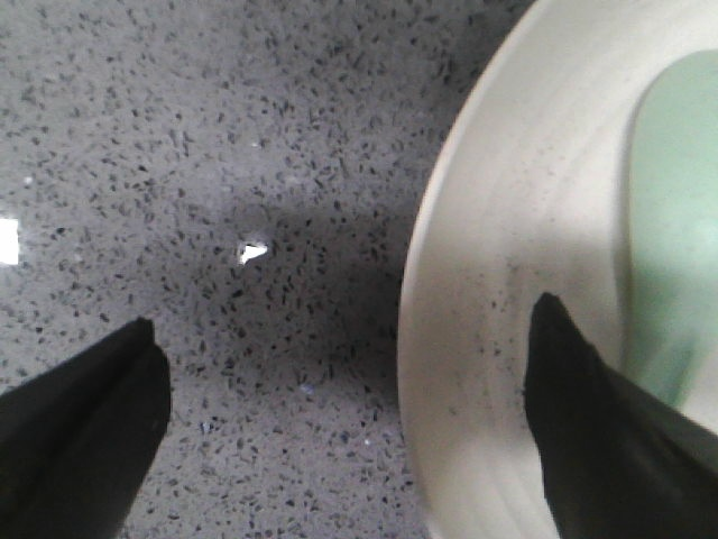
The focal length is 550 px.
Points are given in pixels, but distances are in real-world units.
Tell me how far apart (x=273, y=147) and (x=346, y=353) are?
5.9 centimetres

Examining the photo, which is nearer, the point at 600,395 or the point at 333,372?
the point at 600,395

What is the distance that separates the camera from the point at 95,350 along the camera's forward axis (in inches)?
3.34

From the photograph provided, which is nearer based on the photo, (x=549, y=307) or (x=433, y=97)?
(x=549, y=307)

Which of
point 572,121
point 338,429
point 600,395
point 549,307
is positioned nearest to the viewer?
point 600,395

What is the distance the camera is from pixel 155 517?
0.164 meters

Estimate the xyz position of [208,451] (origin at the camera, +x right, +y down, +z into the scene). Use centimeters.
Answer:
(-4.4, 6.0, 16.0)

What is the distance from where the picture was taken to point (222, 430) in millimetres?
158

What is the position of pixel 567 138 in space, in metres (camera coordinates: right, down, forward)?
(0.051, -0.026, 0.135)

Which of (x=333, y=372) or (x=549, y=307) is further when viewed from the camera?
(x=333, y=372)

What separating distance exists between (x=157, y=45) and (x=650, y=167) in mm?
130

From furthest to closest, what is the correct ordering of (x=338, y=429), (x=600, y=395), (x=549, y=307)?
(x=338, y=429) > (x=549, y=307) > (x=600, y=395)

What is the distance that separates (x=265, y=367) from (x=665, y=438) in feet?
0.353

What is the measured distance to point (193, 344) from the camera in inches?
6.16

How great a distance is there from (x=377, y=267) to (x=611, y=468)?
80 millimetres

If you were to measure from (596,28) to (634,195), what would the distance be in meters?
0.041

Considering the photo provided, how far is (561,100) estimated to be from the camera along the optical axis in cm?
13.0

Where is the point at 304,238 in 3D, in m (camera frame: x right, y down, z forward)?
(-0.015, -0.002, 0.150)

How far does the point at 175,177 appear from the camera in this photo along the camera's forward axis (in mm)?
152

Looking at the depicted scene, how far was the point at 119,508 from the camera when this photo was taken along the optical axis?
86mm

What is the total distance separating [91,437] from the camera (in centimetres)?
7.6

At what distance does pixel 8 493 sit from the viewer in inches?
2.44
